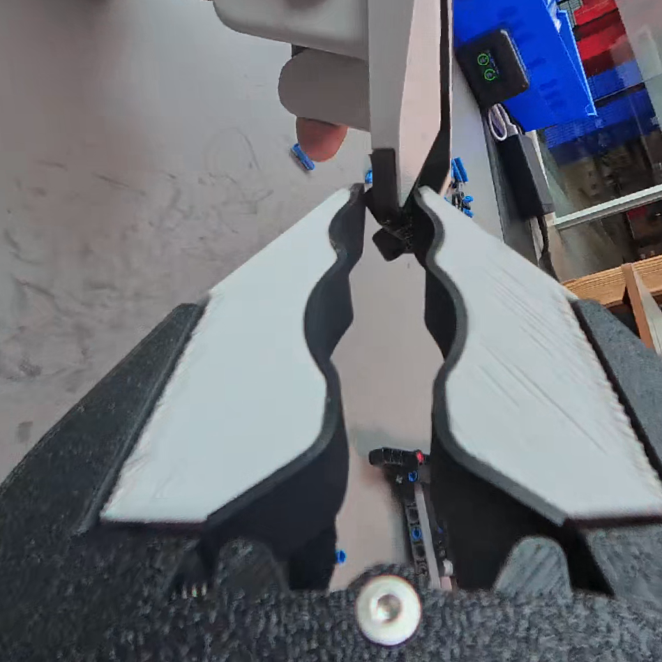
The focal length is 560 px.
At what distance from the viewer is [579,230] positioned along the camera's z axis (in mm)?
4495

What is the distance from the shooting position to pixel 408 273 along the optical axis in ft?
1.177

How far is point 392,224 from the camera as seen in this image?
0.137 m

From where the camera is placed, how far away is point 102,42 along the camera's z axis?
20.2cm

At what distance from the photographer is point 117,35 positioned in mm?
207

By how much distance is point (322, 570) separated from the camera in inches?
9.06

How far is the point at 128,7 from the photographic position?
0.215 meters
